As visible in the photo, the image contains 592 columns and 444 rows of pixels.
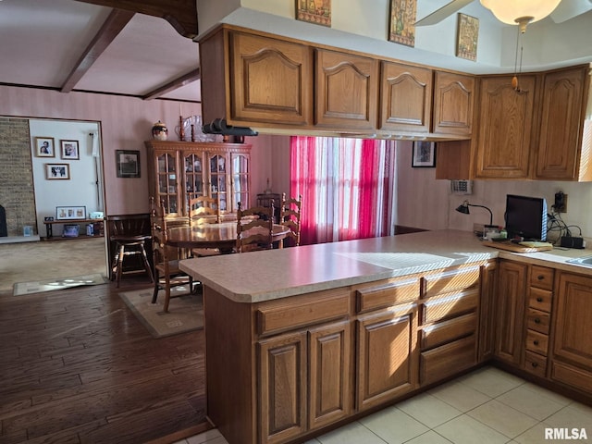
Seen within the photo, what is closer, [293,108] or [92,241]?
[293,108]

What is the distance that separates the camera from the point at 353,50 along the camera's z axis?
2.41 meters

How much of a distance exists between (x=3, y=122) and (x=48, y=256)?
11.2ft

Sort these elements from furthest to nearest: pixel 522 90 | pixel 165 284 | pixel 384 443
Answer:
pixel 165 284
pixel 522 90
pixel 384 443

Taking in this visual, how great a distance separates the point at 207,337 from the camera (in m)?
2.21

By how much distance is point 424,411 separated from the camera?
236cm

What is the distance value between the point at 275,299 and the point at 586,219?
2456 mm

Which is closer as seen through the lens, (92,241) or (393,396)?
(393,396)

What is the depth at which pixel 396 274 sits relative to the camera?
7.27ft

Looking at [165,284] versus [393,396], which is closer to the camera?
[393,396]

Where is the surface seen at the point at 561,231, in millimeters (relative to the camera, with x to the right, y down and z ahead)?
(1983, 73, 3004)

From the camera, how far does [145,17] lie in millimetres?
2699

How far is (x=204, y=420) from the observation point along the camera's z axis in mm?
2299

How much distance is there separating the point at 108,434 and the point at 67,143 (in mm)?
8331

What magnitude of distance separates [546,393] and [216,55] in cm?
284

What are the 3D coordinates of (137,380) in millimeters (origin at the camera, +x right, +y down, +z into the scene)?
(-1086, 1086, 2748)

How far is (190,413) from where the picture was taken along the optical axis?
2.37 m

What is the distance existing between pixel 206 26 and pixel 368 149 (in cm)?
263

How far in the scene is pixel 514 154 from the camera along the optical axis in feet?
9.82

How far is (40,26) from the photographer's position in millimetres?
2898

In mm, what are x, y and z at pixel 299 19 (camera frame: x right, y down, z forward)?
(16, -979, 1944)

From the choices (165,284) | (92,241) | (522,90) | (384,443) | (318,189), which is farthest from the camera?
(92,241)

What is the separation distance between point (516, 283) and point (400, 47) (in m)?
1.71
